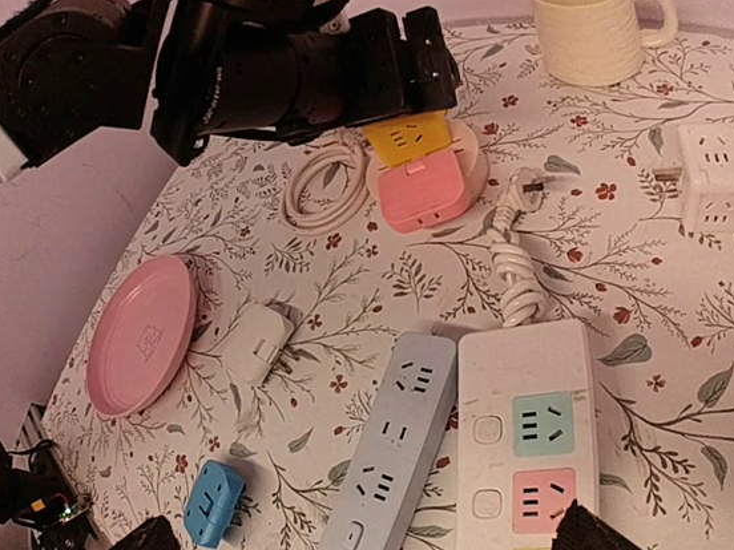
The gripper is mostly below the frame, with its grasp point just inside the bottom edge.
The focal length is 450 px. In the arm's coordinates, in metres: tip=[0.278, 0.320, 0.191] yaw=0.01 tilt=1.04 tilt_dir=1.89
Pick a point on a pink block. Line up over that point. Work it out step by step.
Pink block: pixel (415, 194)
Going straight down, the gripper lands at: (503, 538)
Gap right in the picture ~ -0.025 m
Gap up in the picture ~ 0.233 m
Picture right, in the arm's axes = (cos(yaw), sin(yaw)) = (cos(0.01), sin(0.01)) = (1.000, 0.010)
Picture up, in the arm's axes = (-sin(yaw), cos(yaw)) = (-0.010, 1.000)
Move = gap right * picture right + gap up * picture up = -0.025 * (1.000, 0.010) + 0.233 * (-0.010, 1.000) = (-0.027, 0.233) m
Goal = tip + move = (0.278, 0.320) + (-0.027, 0.233) = (0.251, 0.553) m
Length of the move = sqrt((-0.027)**2 + 0.233**2) = 0.235 m
Lined up before the move (within 0.02 m)? 0.235 >= 0.02, so no
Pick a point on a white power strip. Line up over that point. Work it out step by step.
White power strip: pixel (532, 489)
Going straight down, the gripper lands at: (503, 538)
Gap right in the picture ~ 0.017 m
Gap up in the picture ~ 0.024 m
Picture right, in the arm's axes = (cos(yaw), sin(yaw)) = (cos(0.01), sin(0.01)) = (1.000, 0.010)
Picture up, in the arm's axes = (-sin(yaw), cos(yaw)) = (-0.010, 1.000)
Move = gap right * picture right + gap up * picture up = 0.017 * (1.000, 0.010) + 0.024 * (-0.010, 1.000) = (0.017, 0.024) m
Goal = tip + move = (0.278, 0.320) + (0.017, 0.024) = (0.295, 0.344) m
Length of the move = sqrt(0.017**2 + 0.024**2) = 0.029 m
Lined up before the move (within 0.02 m)? 0.029 >= 0.02, so no
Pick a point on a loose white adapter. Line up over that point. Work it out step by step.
Loose white adapter: pixel (259, 346)
Going straight down, the gripper lands at: (503, 538)
Gap right in the picture ~ -0.181 m
Gap up in the picture ~ 0.161 m
Picture right, in the arm's axes = (cos(yaw), sin(yaw)) = (cos(0.01), sin(0.01)) = (1.000, 0.010)
Picture up, in the arm's axes = (-sin(yaw), cos(yaw)) = (-0.010, 1.000)
Move = gap right * picture right + gap up * picture up = -0.181 * (1.000, 0.010) + 0.161 * (-0.010, 1.000) = (-0.183, 0.159) m
Goal = tip + move = (0.278, 0.320) + (-0.183, 0.159) = (0.095, 0.479) m
Length of the move = sqrt((-0.183)**2 + 0.159**2) = 0.242 m
Lined up before the move (within 0.02 m)? 0.242 >= 0.02, so no
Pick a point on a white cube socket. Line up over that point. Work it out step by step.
White cube socket: pixel (725, 170)
Going straight down, the gripper lands at: (503, 538)
Gap right in the picture ~ 0.179 m
Gap up in the picture ~ 0.166 m
Picture right, in the arm's axes = (cos(yaw), sin(yaw)) = (cos(0.01), sin(0.01)) = (1.000, 0.010)
Picture up, in the arm's axes = (-sin(yaw), cos(yaw)) = (-0.010, 1.000)
Move = gap right * picture right + gap up * picture up = 0.179 * (1.000, 0.010) + 0.166 * (-0.010, 1.000) = (0.177, 0.168) m
Goal = tip + move = (0.278, 0.320) + (0.177, 0.168) = (0.455, 0.488) m
Length of the move = sqrt(0.177**2 + 0.168**2) = 0.244 m
Lined up before the move (within 0.02 m)? 0.244 >= 0.02, so no
